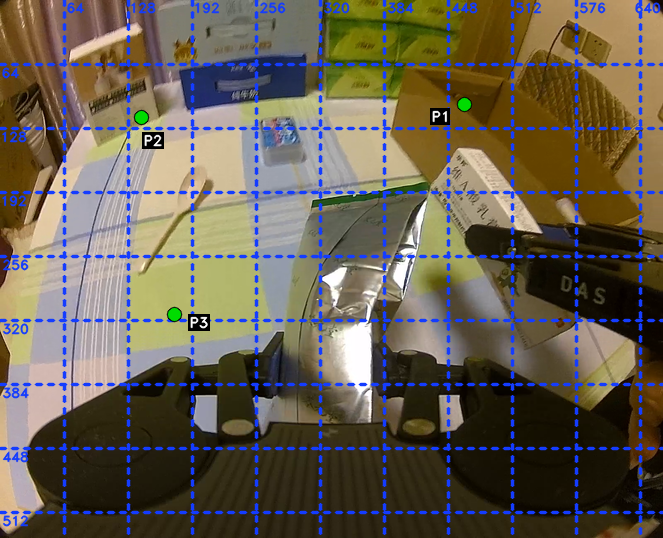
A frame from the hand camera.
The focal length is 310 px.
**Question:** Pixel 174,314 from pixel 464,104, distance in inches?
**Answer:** Around 20.4 in.

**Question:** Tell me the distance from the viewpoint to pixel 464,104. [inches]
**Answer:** Around 17.0 in.

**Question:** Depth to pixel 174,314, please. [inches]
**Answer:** 10.6 in from the camera.

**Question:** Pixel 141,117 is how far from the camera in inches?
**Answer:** I'd say 17.1 in.

